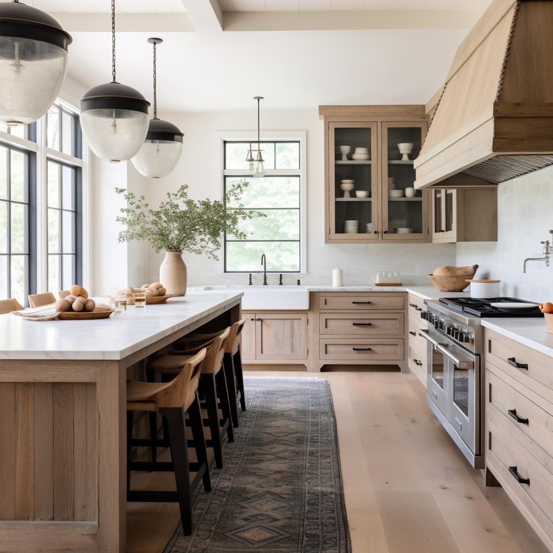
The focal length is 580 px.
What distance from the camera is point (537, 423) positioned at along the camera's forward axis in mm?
2271

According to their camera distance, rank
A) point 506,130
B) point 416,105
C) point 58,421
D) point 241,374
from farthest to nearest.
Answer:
point 416,105, point 241,374, point 506,130, point 58,421

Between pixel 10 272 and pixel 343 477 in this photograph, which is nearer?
pixel 343 477

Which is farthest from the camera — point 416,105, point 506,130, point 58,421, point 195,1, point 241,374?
point 416,105

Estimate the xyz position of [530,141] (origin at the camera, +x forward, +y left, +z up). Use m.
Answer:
(2.62, -1.15, 0.61)

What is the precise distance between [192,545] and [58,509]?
56 centimetres

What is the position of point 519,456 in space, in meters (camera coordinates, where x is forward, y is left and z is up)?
(2.46, -1.04, -0.76)

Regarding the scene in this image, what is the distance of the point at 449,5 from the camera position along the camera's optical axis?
3.95 m

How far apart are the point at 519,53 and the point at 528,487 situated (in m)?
1.98

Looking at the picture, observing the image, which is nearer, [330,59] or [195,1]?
[195,1]

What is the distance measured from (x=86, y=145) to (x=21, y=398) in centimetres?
417

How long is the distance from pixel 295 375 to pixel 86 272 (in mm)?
2319

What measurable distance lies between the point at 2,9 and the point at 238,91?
3940mm

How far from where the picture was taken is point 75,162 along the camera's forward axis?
552cm

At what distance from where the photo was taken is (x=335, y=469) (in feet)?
10.4

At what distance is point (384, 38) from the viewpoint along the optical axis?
420 centimetres

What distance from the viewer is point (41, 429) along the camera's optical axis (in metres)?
2.05

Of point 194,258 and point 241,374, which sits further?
point 194,258

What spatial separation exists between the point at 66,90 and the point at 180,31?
158 centimetres

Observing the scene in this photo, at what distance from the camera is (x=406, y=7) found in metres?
3.97

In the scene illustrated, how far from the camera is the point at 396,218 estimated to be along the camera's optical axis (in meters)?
6.07

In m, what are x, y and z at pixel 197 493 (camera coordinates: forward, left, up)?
(2.83, 0.38, -1.06)

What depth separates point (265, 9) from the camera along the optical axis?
4.00 meters
